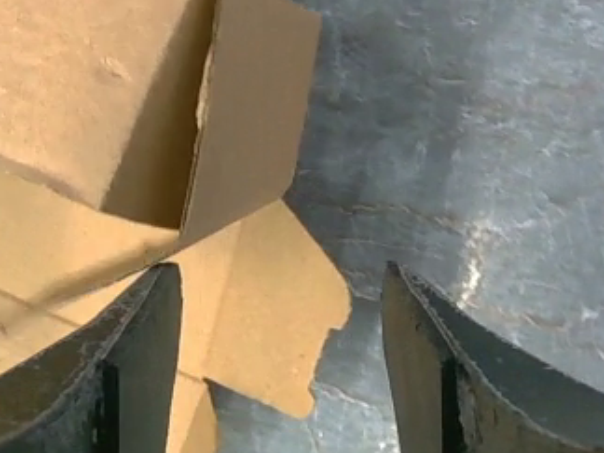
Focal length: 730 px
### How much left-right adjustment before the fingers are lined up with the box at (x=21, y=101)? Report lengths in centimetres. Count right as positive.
-4.7

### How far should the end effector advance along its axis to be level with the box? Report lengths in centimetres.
1.7

